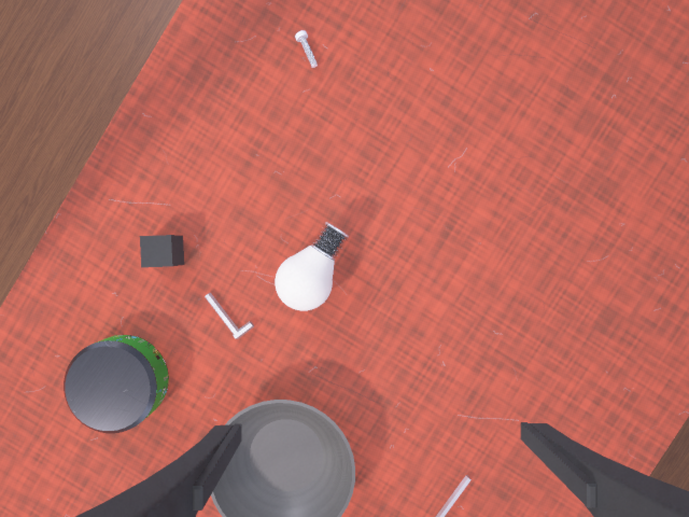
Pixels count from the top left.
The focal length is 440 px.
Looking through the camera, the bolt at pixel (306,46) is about 40.7 cm away.
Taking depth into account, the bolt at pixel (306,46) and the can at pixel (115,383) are 35.4 cm apart.
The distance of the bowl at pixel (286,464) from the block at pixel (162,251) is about 23.5 cm.
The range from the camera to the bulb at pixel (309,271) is 37.3 cm.
